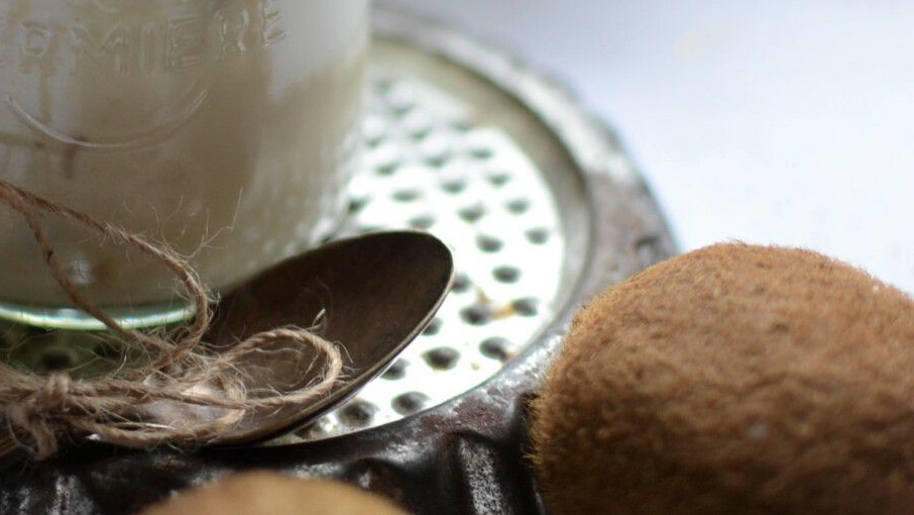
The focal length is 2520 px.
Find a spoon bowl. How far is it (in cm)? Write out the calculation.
Position in the image: (335, 309)
Opposite edges: (219, 441), (448, 247)
Apparent span = sqrt((448 - 219)**2 + (441 - 247)**2) = 300 px
True span ~ 3.8 cm
Depth = focal length * true span / apparent span = 2520 * 3.8 / 300 = 31.9 cm
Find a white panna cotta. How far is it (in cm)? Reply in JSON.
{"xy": [93, 40], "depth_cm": 30.0}
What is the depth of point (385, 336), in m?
0.314
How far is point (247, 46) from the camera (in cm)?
30.7
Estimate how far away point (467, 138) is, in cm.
36.7
